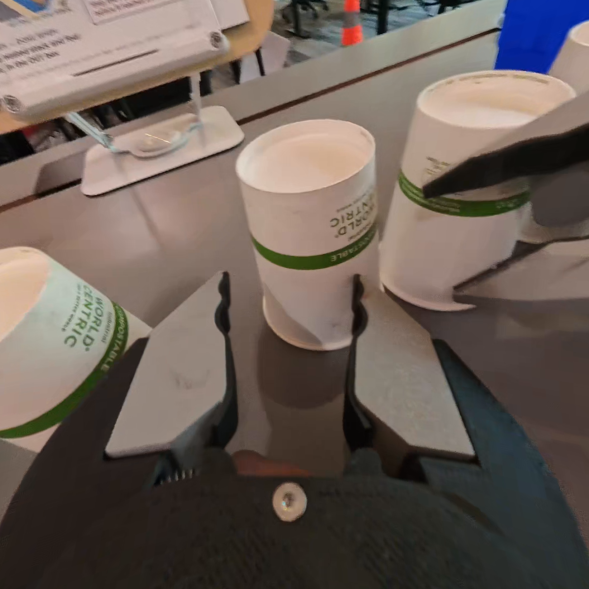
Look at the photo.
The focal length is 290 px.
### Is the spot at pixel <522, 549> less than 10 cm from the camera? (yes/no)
yes

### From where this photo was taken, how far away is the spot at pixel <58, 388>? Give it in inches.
The camera is 4.2 in from the spot at pixel <58, 388>.

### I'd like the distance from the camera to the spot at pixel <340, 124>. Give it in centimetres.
It's roughly 13.7 cm from the lens.

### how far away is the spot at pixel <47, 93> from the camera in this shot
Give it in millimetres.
It's roughly 254 mm from the lens.

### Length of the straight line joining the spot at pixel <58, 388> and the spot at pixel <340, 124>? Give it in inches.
That's roughly 6.4 in.

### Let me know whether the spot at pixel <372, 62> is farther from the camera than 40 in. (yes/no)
no

